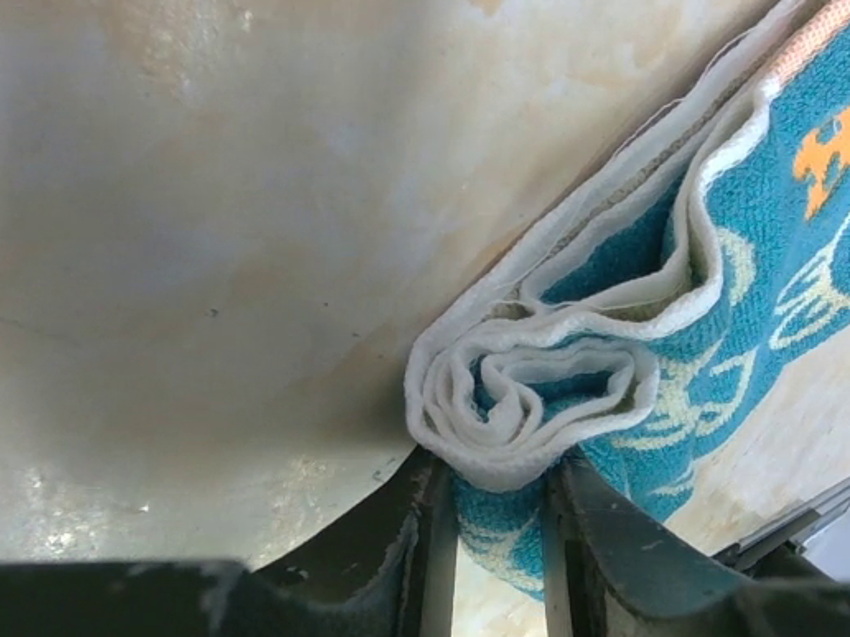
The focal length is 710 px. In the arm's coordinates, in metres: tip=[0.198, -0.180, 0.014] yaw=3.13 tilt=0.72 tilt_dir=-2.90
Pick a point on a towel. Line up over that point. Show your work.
Towel: at (798, 183)
Where the gripper would land: (470, 417)
Offset right in the image ~ 0.081 m
Offset up in the image ~ 0.037 m
Image right, in the arm's axes = (cos(yaw), sin(yaw)) = (cos(3.13), sin(3.13)) = (-1.000, 0.012)
Image up, in the arm's axes = (-sin(yaw), cos(yaw)) = (-0.012, -1.000)
Move = offset right * image right + offset up * image up = 0.081 * (-1.000, 0.012) + 0.037 * (-0.012, -1.000) = (-0.081, -0.036) m
Goal = tip + move = (0.198, -0.180) + (-0.081, -0.036) = (0.117, -0.216) m
Distance to move = sqrt((-0.081)**2 + (-0.036)**2) = 0.089 m
Lined up to begin with (within 0.02 m)? 0.089 >= 0.02, so no
